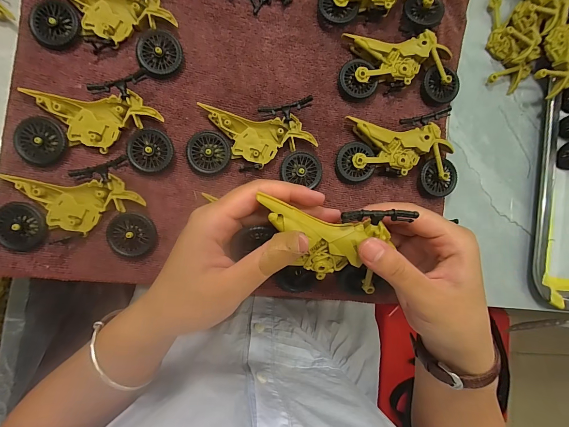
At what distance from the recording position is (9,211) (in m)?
0.23

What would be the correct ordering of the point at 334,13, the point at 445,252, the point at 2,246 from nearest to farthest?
the point at 445,252 < the point at 2,246 < the point at 334,13

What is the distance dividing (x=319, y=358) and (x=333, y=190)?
18.7 centimetres

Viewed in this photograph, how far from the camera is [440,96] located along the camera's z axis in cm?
28.2

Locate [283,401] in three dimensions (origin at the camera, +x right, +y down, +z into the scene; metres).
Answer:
(-0.001, 0.150, 0.231)

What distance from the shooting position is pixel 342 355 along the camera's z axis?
371mm

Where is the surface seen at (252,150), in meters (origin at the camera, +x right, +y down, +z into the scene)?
(-0.029, -0.057, 0.259)

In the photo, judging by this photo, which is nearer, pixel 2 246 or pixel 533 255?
pixel 2 246

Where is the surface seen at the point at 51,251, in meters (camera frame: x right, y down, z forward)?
(-0.191, 0.031, 0.237)

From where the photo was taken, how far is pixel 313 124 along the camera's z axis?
0.27 meters

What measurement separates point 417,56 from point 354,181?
5.12 inches

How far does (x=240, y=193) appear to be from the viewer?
173mm

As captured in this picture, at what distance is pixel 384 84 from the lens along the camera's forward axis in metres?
0.28

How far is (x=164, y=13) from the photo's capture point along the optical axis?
24.4 cm

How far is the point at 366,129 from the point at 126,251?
0.770ft

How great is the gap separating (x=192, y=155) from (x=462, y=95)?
28.1 cm

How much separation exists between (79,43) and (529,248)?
0.47 m

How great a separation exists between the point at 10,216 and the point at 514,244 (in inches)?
18.57

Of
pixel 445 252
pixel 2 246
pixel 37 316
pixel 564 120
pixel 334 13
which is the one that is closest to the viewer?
pixel 445 252

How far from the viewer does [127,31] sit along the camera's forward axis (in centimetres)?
24.5

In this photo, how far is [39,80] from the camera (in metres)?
0.24

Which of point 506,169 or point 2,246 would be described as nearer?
point 2,246

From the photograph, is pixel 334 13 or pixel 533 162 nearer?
pixel 334 13
